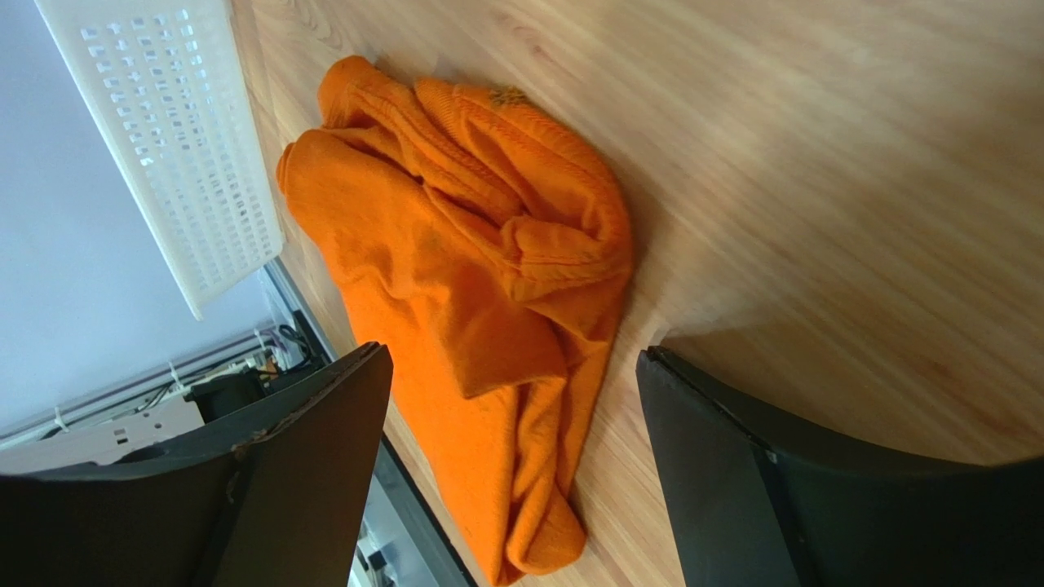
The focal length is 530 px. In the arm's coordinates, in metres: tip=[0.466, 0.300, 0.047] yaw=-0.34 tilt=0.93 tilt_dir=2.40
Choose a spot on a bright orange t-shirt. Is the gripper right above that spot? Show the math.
Bright orange t-shirt: at (479, 282)
Spot straight below the gripper: (568, 324)
Error right in the picture ≈ -0.028 m
Error up in the picture ≈ 0.007 m
Picture right, in the arm's axes = (cos(yaw), sin(yaw)) = (cos(-0.34), sin(-0.34)) = (0.943, -0.333)
Picture up, in the arm's axes = (-sin(yaw), cos(yaw)) = (0.333, 0.943)
Move = error right × picture right + error up × picture up = -0.028 × (0.943, -0.333) + 0.007 × (0.333, 0.943) = (-0.024, 0.016) m
Goal = tip + move = (0.466, 0.300) + (-0.024, 0.016) = (0.442, 0.316) m
Distance to move = √((-0.024)² + 0.016²) = 0.029 m
Lined up (within 0.02 m)? 0.029 ≥ 0.02, so no
